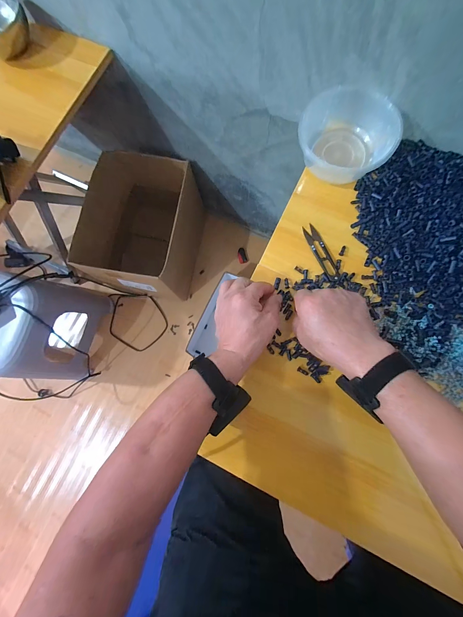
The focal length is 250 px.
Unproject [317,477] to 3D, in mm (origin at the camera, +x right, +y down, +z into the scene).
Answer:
(120, 235, 353)

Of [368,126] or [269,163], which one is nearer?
[368,126]

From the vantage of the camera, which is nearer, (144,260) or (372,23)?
(372,23)

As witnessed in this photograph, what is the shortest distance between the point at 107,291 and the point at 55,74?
633mm

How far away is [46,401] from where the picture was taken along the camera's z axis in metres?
0.930

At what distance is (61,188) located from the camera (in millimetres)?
1039

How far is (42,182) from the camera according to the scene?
3.176 feet

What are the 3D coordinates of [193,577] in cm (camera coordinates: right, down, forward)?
(-5.0, 35.2, 33.2)

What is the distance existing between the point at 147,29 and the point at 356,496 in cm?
82.3

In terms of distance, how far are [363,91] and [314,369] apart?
1.409 feet

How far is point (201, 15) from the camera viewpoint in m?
0.394

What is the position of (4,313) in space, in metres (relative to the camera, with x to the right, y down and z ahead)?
(-0.601, 0.013, 0.673)

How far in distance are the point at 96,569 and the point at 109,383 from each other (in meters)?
0.800

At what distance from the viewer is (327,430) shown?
0.363m

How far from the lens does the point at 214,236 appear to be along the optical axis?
0.961m

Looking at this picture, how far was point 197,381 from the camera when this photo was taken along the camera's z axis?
28.8cm

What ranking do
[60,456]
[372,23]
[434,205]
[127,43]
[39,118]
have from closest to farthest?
[372,23] < [434,205] < [127,43] < [39,118] < [60,456]

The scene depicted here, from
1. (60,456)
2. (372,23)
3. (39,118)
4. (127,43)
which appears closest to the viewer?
(372,23)

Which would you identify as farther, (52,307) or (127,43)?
(52,307)

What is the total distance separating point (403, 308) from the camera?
37.5cm

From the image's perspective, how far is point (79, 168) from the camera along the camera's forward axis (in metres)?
1.064

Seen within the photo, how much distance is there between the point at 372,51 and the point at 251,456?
58.7 cm

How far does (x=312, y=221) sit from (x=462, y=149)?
9.92 inches
